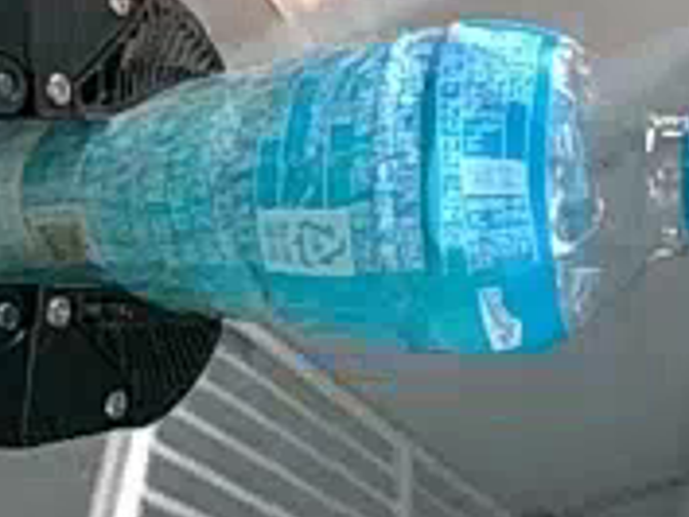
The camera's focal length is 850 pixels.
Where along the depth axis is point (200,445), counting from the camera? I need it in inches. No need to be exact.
Looks like 14 in.
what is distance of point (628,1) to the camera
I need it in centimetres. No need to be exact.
Maybe 26 cm.
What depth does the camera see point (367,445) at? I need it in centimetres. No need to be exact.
It's 43 cm away.
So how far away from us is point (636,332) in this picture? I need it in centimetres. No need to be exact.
Roughly 39 cm from the viewpoint.
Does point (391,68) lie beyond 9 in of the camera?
No
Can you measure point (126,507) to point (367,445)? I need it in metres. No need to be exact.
0.17 m or so.
